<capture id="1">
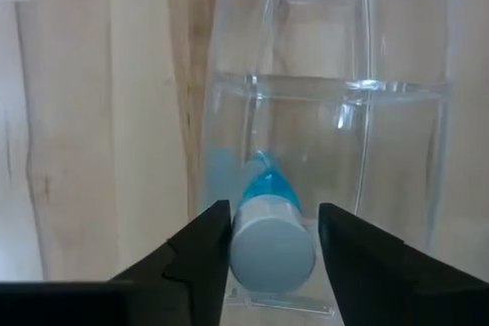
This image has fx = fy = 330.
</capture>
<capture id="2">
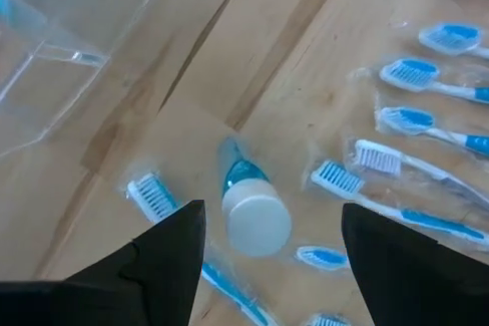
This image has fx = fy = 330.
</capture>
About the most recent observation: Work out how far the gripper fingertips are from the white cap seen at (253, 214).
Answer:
0.3 inches
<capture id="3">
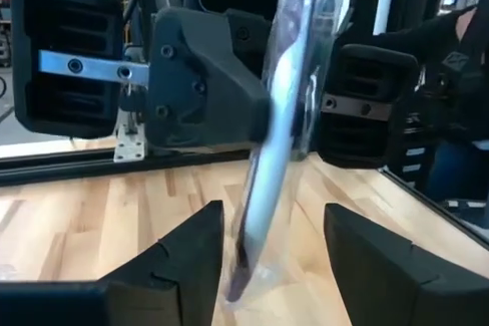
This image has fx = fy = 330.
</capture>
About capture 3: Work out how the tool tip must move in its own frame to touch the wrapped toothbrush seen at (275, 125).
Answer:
left by 0.0 inches, up by 1.2 inches, forward by 0.1 inches
